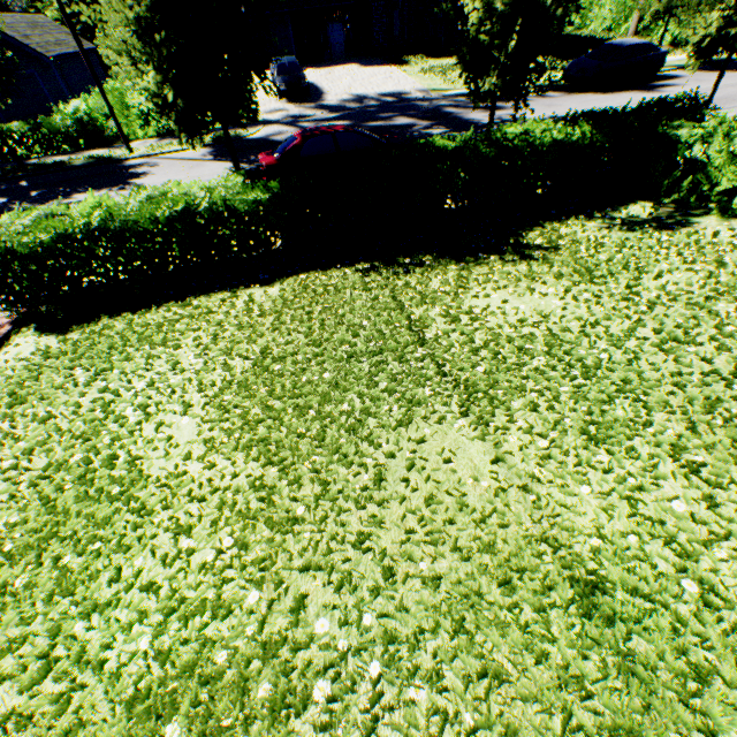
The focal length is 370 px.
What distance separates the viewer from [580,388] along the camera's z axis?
13.4ft

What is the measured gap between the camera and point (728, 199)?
788 centimetres

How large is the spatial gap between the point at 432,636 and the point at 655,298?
5.55 meters

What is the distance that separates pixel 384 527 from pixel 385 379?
1949 mm

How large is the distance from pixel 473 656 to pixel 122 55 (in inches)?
414

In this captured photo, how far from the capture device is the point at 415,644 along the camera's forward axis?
2.26 metres

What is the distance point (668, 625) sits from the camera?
83.8 inches

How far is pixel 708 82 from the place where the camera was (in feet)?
57.8

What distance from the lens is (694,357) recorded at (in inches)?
171

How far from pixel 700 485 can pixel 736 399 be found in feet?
4.72

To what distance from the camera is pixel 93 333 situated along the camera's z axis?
6754mm

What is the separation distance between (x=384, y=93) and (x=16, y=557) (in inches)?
1041

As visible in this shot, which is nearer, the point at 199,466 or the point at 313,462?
the point at 313,462

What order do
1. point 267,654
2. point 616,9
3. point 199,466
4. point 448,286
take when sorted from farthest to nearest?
1. point 616,9
2. point 448,286
3. point 199,466
4. point 267,654

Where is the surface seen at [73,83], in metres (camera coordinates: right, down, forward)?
(-20.43, -19.71, 25.48)

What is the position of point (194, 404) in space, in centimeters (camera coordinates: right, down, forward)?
(-223, 46, 471)

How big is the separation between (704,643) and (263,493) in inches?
130

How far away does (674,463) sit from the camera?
321 centimetres

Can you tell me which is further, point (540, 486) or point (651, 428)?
point (651, 428)

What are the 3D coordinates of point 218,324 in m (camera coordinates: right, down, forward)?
(-2.60, -0.77, 6.38)

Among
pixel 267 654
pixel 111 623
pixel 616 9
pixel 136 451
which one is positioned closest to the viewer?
pixel 267 654

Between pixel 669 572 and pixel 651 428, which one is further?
pixel 651 428

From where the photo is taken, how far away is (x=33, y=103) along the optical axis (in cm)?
2431
